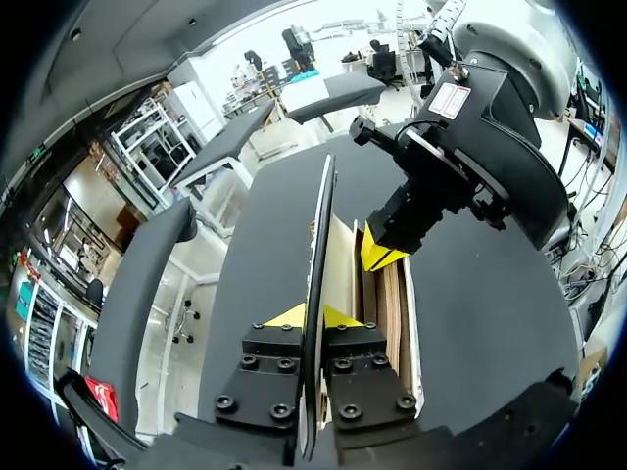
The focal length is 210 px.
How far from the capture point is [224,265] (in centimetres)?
49.2

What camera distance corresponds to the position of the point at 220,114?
3945 mm

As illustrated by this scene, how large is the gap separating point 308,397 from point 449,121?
155 millimetres

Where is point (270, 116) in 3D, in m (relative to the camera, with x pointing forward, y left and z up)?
(4.230, 0.991, 2.738)

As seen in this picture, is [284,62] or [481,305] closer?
[481,305]

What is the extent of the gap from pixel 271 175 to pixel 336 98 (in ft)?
2.893

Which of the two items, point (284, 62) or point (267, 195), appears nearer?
point (267, 195)

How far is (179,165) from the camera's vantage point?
2.886 metres

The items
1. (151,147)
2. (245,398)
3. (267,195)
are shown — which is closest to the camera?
(245,398)

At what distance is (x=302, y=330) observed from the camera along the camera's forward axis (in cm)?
8.4

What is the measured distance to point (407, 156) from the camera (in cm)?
10.1

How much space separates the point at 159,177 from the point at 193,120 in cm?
161.9

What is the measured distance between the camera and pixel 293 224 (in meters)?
0.489

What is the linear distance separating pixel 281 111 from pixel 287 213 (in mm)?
4396

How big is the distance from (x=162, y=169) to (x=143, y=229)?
7.278 feet

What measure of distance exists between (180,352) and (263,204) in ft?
5.035

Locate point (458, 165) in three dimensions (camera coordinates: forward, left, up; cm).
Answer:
(9.8, -8.7, 4.0)

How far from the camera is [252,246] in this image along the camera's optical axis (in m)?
0.498

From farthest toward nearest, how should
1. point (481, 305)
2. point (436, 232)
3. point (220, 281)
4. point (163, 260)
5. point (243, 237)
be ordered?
point (163, 260) → point (243, 237) → point (220, 281) → point (436, 232) → point (481, 305)

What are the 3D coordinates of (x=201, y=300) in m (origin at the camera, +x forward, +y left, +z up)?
(1.507, 0.946, -0.566)

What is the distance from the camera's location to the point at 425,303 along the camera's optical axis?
26.5cm

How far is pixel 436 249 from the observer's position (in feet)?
1.017
